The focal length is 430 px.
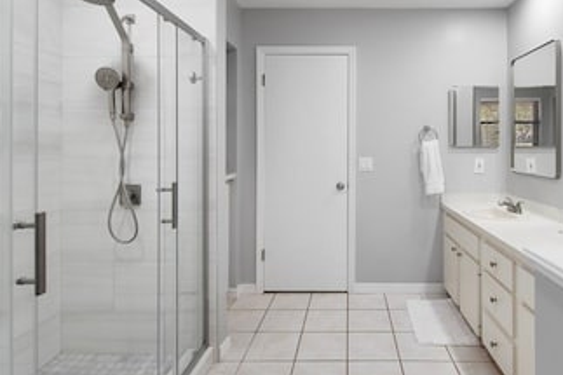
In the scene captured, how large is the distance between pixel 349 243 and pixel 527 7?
94.4 inches

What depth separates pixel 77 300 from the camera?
1.91m

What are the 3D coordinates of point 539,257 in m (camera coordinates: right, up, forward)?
(0.51, -0.14, 0.78)

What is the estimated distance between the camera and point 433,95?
3.51 m

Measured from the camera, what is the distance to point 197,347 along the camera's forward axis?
2.70 m

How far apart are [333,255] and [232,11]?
2.25 metres

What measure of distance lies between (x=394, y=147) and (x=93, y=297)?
254cm

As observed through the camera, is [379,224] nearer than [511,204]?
No

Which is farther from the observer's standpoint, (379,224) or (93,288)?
(379,224)

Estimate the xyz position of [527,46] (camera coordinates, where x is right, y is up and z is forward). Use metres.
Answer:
(1.90, 1.09, 2.96)

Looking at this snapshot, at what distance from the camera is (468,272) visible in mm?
2808

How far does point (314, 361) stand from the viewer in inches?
105

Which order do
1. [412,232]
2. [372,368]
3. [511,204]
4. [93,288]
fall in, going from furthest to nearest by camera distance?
[412,232] → [511,204] → [372,368] → [93,288]

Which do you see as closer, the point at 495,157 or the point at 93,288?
the point at 93,288

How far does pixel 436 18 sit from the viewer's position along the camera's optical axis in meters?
3.46

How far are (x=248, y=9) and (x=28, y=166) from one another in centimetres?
277

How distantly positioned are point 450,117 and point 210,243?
2.24 meters

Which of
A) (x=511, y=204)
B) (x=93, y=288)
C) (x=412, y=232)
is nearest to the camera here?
(x=93, y=288)

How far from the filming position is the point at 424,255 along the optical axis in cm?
364

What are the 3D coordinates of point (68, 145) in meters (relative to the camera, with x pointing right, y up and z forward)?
(-0.78, 0.17, 1.76)

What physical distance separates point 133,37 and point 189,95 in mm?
480

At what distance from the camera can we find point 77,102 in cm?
184

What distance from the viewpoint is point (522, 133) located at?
9.91ft
